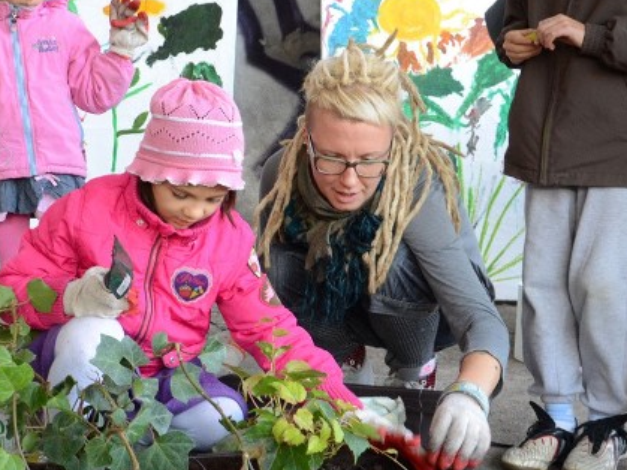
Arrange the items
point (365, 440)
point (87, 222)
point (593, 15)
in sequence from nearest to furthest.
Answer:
point (365, 440) → point (87, 222) → point (593, 15)

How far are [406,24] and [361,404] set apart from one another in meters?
2.71

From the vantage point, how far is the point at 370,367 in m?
3.45

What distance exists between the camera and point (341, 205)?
267 cm

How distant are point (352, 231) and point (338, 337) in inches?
16.3

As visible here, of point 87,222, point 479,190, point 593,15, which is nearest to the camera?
point 87,222

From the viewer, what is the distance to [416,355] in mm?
3031

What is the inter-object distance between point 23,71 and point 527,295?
1.56 meters

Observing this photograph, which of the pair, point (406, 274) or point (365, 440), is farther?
point (406, 274)

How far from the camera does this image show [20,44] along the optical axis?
3.41m

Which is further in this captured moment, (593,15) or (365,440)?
(593,15)

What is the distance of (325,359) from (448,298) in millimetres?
396

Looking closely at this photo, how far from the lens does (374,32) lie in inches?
189

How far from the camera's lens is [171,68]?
16.1 feet

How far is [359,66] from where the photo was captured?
2.61 meters

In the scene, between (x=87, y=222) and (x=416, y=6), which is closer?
(x=87, y=222)

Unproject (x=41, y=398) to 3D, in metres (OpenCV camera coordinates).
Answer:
(-0.47, 0.28, 2.03)

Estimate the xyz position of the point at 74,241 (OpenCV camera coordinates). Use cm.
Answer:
(-51, 1, 249)

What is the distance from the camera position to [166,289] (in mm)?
2530

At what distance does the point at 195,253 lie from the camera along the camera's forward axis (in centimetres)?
253

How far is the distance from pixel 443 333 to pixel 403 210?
57cm

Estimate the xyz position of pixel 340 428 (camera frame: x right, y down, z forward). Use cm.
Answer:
(4, 33, 203)

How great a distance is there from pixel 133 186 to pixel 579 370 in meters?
1.27
